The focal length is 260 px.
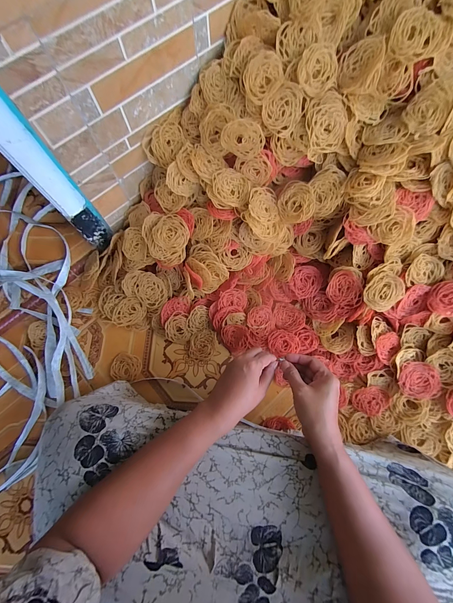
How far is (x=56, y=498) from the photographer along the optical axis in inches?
12.47

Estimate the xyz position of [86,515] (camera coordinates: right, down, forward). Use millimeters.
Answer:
(-153, 234, 275)

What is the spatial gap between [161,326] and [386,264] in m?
0.42

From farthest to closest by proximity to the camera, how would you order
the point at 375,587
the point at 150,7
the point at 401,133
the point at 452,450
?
the point at 452,450 > the point at 401,133 > the point at 150,7 > the point at 375,587

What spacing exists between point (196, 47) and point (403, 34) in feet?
0.93

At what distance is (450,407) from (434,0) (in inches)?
23.52

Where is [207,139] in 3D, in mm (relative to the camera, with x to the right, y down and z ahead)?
(-32, -267, 434)

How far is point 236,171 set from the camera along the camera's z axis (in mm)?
440

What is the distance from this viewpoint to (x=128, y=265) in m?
0.52

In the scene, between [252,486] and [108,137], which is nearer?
[252,486]

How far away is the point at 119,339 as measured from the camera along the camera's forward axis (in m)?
0.52

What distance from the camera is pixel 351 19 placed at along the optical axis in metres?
0.38

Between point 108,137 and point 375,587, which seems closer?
point 375,587

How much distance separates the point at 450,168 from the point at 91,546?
66.1 centimetres

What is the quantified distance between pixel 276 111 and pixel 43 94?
30.9 centimetres

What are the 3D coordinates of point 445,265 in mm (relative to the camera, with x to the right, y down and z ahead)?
(371, -60, 446)

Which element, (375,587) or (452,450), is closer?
(375,587)

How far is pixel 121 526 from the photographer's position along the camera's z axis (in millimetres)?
281

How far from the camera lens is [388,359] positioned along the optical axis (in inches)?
18.22

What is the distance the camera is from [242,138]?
40.1 centimetres

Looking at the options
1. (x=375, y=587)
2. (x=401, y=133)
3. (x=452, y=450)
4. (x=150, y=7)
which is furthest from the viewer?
(x=452, y=450)

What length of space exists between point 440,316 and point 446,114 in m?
0.29

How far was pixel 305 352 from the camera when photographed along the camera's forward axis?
1.631ft
